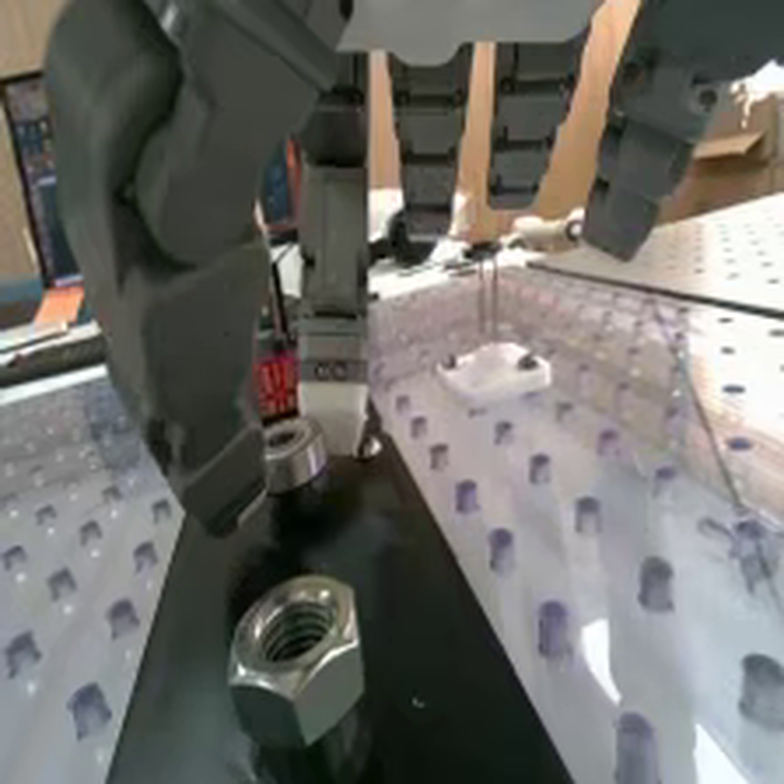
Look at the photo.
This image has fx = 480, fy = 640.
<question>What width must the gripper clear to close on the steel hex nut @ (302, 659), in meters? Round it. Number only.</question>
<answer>0.02</answer>
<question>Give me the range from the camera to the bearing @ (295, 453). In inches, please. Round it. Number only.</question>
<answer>5</answer>
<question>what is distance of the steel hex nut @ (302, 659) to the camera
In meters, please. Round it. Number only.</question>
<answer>0.07</answer>
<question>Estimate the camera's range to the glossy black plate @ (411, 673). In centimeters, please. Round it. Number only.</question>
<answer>8</answer>
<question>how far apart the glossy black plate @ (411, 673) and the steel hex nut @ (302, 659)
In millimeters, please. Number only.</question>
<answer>26</answer>
